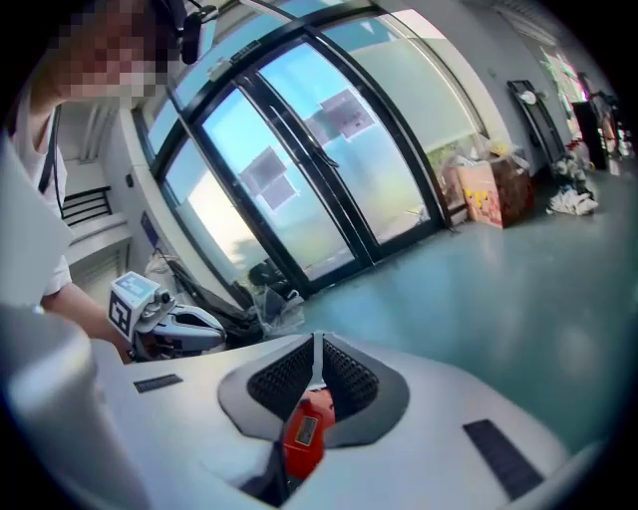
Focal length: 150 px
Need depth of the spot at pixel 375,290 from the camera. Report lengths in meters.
1.150m
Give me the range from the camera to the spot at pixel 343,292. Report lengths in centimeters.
138.1cm
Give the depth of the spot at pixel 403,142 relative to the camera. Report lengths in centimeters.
103.0cm
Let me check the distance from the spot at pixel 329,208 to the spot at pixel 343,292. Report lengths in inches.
31.0in
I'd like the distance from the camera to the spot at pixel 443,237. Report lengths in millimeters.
1145mm
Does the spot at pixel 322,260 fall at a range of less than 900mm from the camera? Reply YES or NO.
NO
